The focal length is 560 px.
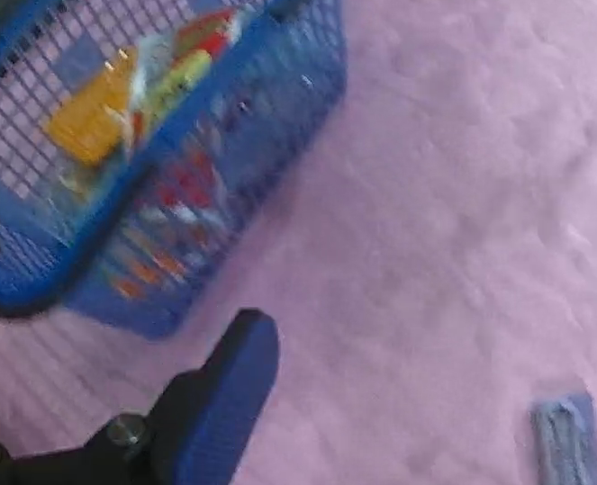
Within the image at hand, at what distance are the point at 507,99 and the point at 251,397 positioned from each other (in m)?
0.274

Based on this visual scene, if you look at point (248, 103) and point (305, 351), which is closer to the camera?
point (248, 103)

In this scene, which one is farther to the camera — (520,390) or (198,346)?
(198,346)

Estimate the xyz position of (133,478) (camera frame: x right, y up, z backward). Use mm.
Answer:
(-27, -36, -77)

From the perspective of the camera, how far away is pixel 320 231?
0.307 metres

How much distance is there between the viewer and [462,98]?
12.59 inches

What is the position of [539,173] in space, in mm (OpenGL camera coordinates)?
(135, 38, -286)

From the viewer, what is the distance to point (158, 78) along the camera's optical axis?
31.6 centimetres

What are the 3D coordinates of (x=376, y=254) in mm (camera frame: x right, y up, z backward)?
(42, -6, -293)

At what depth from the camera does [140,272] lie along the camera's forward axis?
0.245 metres

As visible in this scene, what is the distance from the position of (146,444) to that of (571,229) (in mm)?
255

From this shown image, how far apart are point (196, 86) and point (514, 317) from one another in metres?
0.185

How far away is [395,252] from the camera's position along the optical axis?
0.954ft

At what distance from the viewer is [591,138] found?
0.286 m

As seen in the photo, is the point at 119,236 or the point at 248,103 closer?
the point at 119,236

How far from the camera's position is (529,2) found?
340mm

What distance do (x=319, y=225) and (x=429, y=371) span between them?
0.331 feet

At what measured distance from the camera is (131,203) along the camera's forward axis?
7.88 inches

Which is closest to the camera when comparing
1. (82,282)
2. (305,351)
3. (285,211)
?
(82,282)

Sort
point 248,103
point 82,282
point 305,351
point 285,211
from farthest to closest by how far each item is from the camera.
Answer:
point 285,211, point 305,351, point 248,103, point 82,282

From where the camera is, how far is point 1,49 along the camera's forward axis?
27.7 centimetres

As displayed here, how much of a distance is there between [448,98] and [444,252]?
103 mm

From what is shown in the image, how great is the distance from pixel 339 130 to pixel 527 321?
16.0cm
